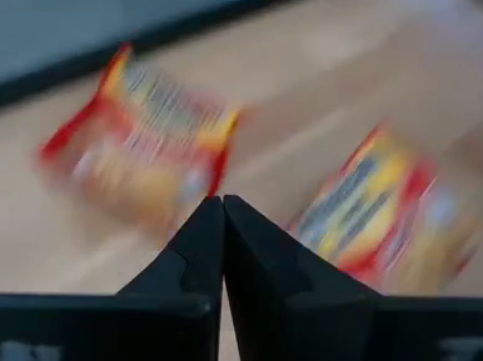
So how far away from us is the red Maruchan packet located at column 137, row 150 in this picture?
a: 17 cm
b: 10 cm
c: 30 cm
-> c: 30 cm
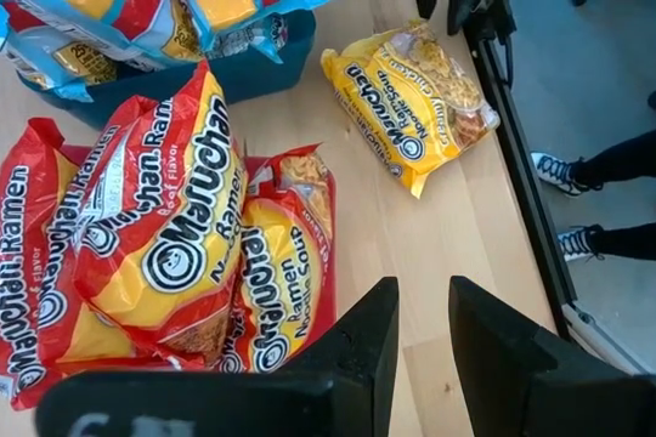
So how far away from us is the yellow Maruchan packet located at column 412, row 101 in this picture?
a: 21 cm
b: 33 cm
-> b: 33 cm
